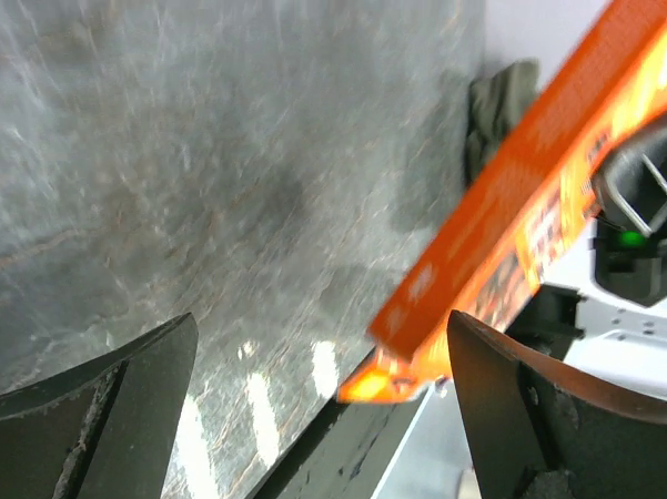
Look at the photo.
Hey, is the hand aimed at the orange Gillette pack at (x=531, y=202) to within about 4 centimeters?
Nope.

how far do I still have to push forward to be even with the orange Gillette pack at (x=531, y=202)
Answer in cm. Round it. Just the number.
4

